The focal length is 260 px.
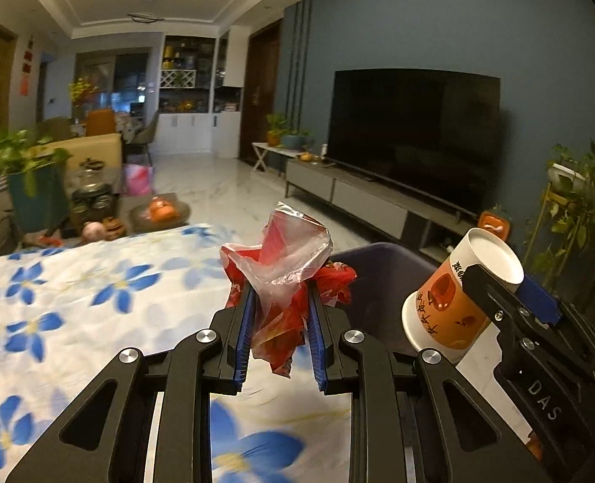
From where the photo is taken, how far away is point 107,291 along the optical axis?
0.253 m

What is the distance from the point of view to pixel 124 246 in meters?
0.354

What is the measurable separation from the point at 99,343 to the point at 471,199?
1.616 meters

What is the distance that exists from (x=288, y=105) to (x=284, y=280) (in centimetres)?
311.8

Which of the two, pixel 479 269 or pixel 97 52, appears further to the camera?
pixel 97 52

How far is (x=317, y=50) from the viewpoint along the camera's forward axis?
7.027 feet

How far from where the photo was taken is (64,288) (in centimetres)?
24.5

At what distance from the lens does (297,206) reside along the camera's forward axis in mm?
2230

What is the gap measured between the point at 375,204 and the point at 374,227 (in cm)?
14.9

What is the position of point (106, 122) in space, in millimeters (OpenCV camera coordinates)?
(-2067, -1278, 2005)

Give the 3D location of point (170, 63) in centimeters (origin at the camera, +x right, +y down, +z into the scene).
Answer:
(-219.1, -310.9, 329.6)

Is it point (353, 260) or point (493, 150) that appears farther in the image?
point (493, 150)

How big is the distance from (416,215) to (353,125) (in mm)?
958

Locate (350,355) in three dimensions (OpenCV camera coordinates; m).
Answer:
(0.017, 0.036, 0.074)

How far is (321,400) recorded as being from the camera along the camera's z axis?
7.80 inches

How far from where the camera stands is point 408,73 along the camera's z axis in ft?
4.342

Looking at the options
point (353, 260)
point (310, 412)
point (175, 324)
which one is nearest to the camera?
point (310, 412)

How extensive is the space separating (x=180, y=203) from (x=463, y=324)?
0.869 m

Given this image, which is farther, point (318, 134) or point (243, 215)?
point (318, 134)

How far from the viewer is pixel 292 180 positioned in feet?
7.407

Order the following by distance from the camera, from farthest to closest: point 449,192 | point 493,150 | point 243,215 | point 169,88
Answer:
point 169,88 → point 243,215 → point 449,192 → point 493,150

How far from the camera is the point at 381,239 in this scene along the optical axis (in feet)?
5.986

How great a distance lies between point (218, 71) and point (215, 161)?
1722 mm
